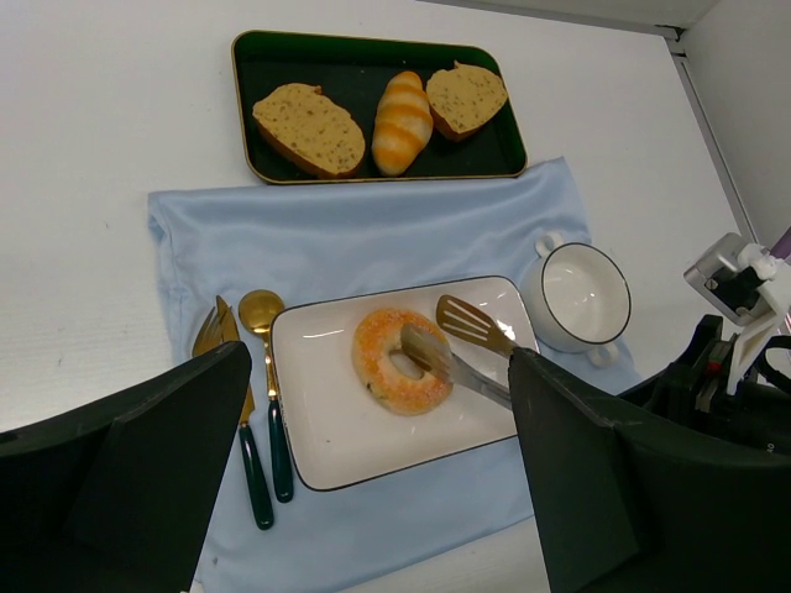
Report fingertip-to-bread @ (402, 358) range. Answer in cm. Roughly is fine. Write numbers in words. twenty-eight centimetres
